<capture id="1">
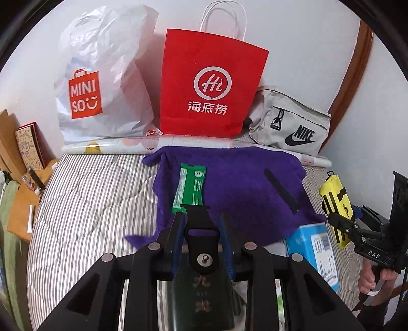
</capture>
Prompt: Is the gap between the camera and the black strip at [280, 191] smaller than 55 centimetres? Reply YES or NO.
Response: YES.

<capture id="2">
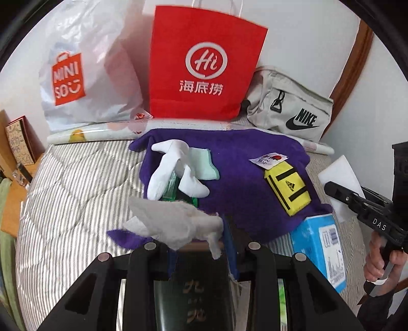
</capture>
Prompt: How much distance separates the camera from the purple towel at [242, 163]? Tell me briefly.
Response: Depth: 31.2 centimetres.

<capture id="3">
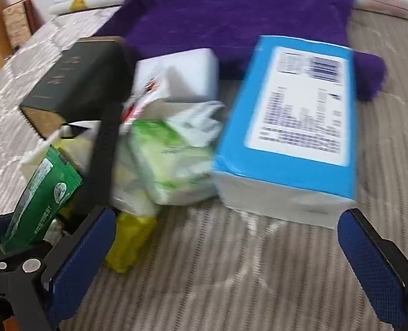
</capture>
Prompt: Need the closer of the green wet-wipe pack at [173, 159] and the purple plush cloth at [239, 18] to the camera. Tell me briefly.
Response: The green wet-wipe pack, I think.

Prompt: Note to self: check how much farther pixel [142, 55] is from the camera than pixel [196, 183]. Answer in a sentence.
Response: That's about 9.8 centimetres.

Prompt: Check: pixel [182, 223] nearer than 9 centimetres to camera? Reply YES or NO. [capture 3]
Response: NO.

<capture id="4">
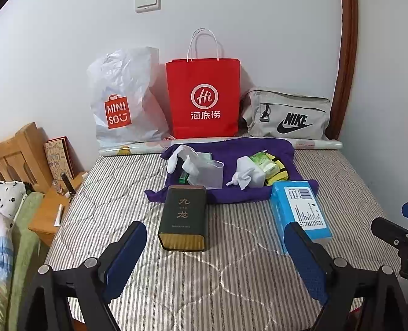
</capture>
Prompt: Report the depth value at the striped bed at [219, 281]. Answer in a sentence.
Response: It's 27.6 centimetres away.

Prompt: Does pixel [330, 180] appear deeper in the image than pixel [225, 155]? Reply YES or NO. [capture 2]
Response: NO.

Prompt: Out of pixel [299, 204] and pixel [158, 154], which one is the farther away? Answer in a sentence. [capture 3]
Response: Pixel [158, 154] is the farther one.

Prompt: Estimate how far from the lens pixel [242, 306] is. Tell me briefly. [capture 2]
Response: 16.1 centimetres or so.

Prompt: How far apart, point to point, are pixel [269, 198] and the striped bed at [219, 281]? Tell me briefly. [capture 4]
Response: Close to 22.8 centimetres.

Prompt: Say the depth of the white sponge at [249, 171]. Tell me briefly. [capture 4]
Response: Maybe 41.4 centimetres.

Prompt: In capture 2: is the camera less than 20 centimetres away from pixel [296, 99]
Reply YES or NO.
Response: NO.

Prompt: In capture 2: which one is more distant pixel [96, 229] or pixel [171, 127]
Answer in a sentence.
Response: The farther one is pixel [171, 127].

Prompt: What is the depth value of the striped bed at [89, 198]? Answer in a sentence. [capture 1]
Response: Its depth is about 24.9 centimetres.

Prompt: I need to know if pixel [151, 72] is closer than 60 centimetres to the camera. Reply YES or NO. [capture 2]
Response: YES.

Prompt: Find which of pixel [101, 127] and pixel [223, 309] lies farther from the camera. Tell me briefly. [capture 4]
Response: Farther: pixel [101, 127]

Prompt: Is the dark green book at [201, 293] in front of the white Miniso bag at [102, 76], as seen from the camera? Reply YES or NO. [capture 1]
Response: YES.

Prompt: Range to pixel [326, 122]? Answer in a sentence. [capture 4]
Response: I'd estimate 60.0 centimetres.

